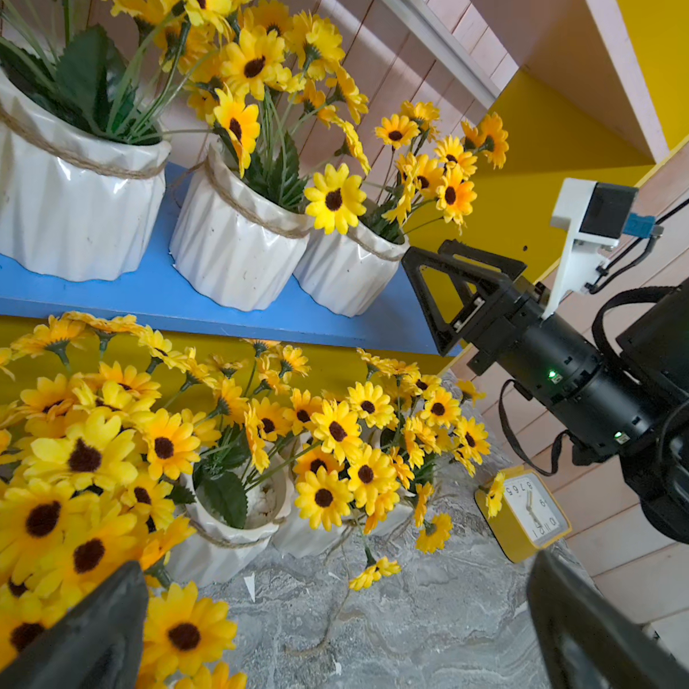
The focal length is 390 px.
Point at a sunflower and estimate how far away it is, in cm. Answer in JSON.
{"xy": [337, 194], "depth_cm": 23.6}
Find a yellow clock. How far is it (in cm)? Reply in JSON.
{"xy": [528, 522], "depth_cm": 53.7}
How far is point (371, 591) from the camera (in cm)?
36.9
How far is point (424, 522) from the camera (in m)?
0.343
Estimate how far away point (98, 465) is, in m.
0.155
